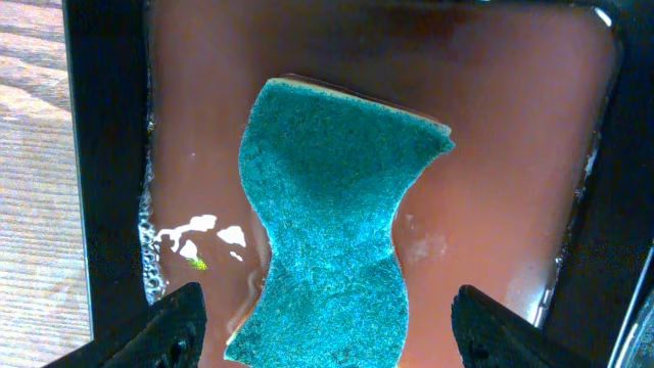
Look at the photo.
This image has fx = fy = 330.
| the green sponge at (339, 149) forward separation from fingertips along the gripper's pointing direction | 0.035 m |
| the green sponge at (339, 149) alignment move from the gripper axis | 0.004 m right; 0.033 m up |
